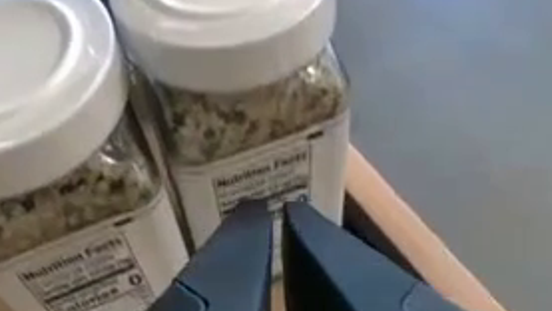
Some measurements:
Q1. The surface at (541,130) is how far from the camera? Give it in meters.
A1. Depth: 1.262 meters.

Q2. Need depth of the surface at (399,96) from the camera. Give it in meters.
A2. That's 1.333 meters.

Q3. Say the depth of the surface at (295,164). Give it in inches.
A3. It's roughly 5.7 inches from the lens.

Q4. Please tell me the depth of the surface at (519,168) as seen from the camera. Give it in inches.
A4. Roughly 47.9 inches from the viewpoint.

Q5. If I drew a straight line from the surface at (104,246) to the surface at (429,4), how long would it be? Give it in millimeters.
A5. About 1448 millimeters.

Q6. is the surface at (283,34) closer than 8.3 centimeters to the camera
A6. No.

